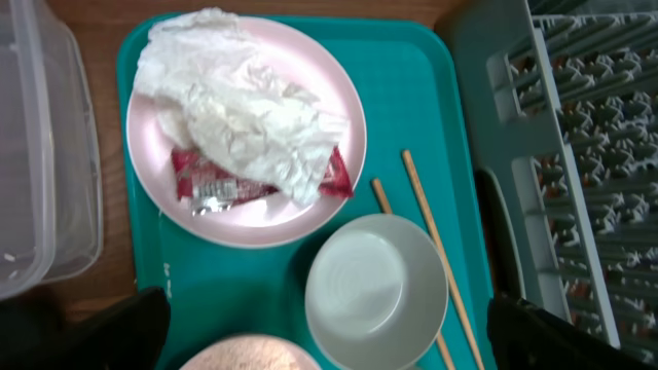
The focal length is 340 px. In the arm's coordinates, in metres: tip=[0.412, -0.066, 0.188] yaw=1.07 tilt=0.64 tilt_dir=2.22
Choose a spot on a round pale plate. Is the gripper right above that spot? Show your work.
Round pale plate: at (265, 222)
Spot straight below the gripper: (260, 253)
Offset right in the image ≈ 0.003 m
Offset up in the image ≈ 0.026 m
Image right, in the arm's axes = (cos(yaw), sin(yaw)) = (cos(1.07), sin(1.07)) = (0.480, 0.877)
Image up, in the arm's axes = (-sin(yaw), cos(yaw)) = (-0.877, 0.480)
Move = offset right * image right + offset up * image up = 0.003 * (0.480, 0.877) + 0.026 * (-0.877, 0.480) = (-0.021, 0.015) m
Goal = tip + move = (0.412, -0.066) + (-0.021, 0.015) = (0.391, -0.051) m
Length of the move = sqrt((-0.021)^2 + 0.015^2) = 0.026 m
Lined up (within 0.02 m)? 0.026 >= 0.02, so no
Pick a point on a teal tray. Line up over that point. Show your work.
Teal tray: at (233, 287)
Spot straight below the gripper: (260, 253)
Offset right in the image ≈ -0.020 m
Offset up in the image ≈ -0.027 m
Image right, in the arm's axes = (cos(yaw), sin(yaw)) = (cos(1.07), sin(1.07)) = (0.480, 0.877)
Image up, in the arm's axes = (-sin(yaw), cos(yaw)) = (-0.877, 0.480)
Move = offset right * image right + offset up * image up = -0.020 * (0.480, 0.877) + (-0.027) * (-0.877, 0.480) = (0.014, -0.030) m
Goal = tip + move = (0.412, -0.066) + (0.014, -0.030) = (0.426, -0.096) m
Length of the move = sqrt(0.014^2 + (-0.030)^2) = 0.033 m
Lined up before the move (within 0.02 m)? 0.033 >= 0.02, so no
